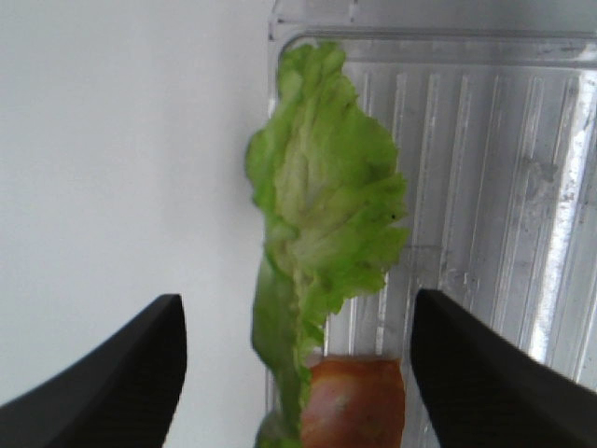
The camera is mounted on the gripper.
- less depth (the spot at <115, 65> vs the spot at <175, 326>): The spot at <175, 326>.
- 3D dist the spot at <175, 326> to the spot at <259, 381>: 102 mm.
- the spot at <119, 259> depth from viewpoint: 189 mm.
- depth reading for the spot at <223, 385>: 202 mm.
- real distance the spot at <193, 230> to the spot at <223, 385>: 71 mm.
